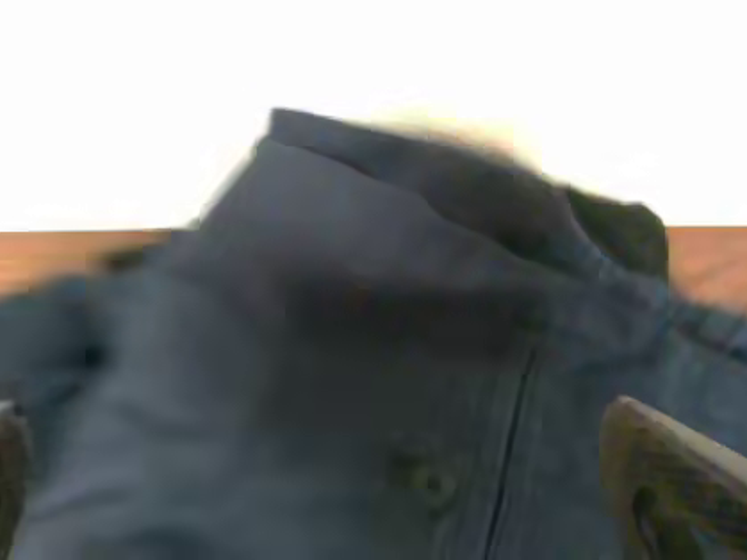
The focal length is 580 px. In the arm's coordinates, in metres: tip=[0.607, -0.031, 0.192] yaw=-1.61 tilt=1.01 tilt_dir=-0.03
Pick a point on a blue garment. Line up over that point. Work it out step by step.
Blue garment: at (368, 352)
Going straight down, the gripper lands at: (312, 532)
Offset right in the image ~ 0.021 m
Offset up in the image ~ 0.062 m
Image right, in the arm's axes = (cos(yaw), sin(yaw)) = (cos(-1.61), sin(-1.61)) = (-0.039, -0.999)
Image up, in the arm's axes = (-sin(yaw), cos(yaw)) = (0.999, -0.039)
Move = offset right * image right + offset up * image up = 0.021 * (-0.039, -0.999) + 0.062 * (0.999, -0.039) = (0.061, -0.023) m
New position = tip + move = (0.607, -0.031) + (0.061, -0.023) = (0.668, -0.054) m
Length of the move = sqrt(0.061**2 + (-0.023)**2) = 0.065 m
Lined up before the move (within 0.02 m)? 0.065 >= 0.02, so no
